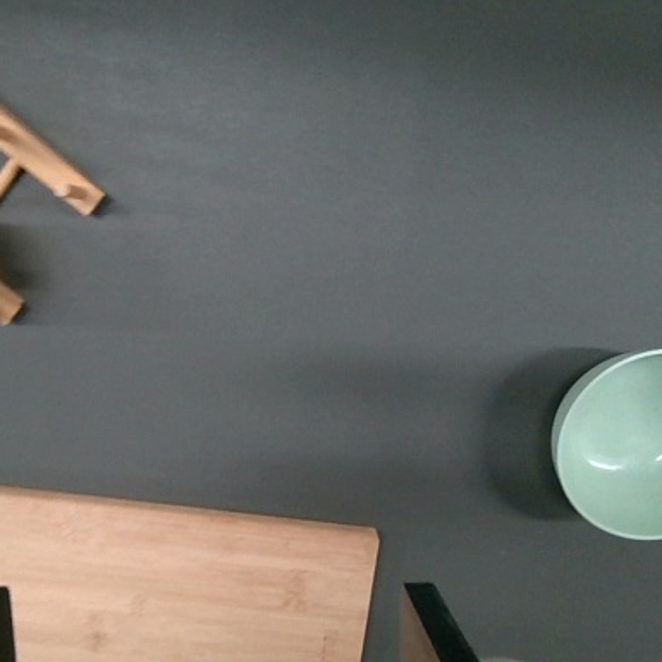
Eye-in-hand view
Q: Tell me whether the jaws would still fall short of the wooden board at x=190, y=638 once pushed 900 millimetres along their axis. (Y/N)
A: N.
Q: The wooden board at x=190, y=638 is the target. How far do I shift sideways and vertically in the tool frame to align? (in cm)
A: The alignment correction needed for the wooden board at x=190, y=638 in the end effector's frame is 4.0 centimetres left and 18.3 centimetres down.
